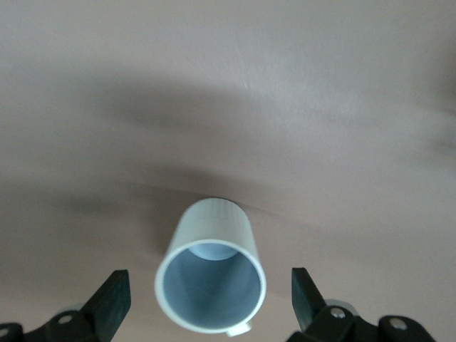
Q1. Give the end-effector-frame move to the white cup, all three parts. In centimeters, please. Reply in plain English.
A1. Relative to the gripper's fingertips, the white cup is positioned 0.7 centimetres left, 5.9 centimetres down and 10.3 centimetres forward.

